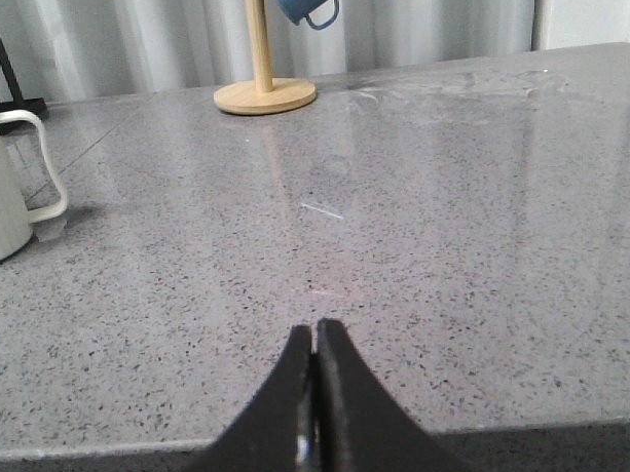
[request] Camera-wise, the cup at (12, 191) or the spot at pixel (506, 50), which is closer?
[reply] The cup at (12, 191) is nearer.
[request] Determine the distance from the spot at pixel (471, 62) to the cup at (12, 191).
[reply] Around 60.5 centimeters, point to point.
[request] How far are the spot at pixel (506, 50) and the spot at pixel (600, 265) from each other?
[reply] approx 58.6 centimeters
